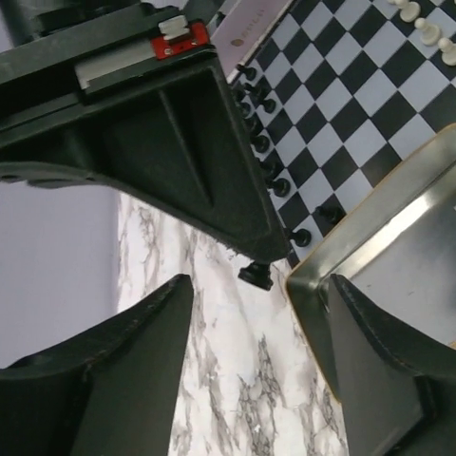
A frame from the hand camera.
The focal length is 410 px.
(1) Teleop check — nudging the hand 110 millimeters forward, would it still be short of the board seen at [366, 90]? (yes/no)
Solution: yes
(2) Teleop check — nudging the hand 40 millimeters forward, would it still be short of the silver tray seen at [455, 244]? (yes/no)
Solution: yes
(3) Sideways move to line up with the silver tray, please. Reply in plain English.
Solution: 138 millimeters to the right to line up with the silver tray.
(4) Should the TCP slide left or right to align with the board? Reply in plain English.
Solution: It's right for the board.
